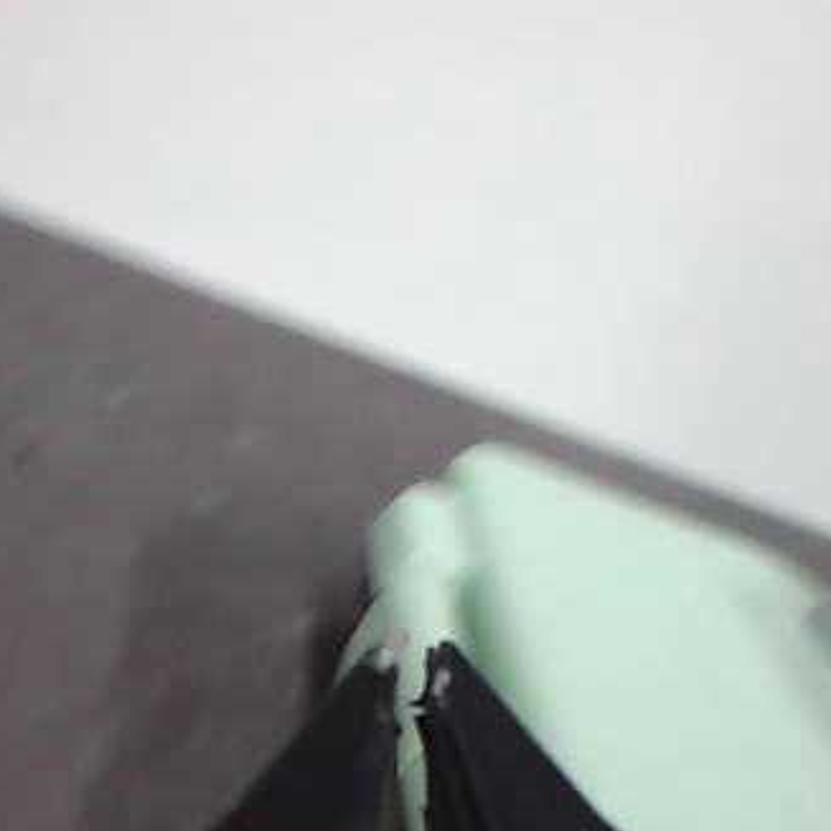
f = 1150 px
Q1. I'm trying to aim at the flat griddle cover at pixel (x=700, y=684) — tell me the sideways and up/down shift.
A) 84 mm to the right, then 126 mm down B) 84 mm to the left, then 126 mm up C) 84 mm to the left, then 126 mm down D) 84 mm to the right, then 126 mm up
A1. A

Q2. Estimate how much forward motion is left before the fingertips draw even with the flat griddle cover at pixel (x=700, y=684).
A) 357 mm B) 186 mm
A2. B

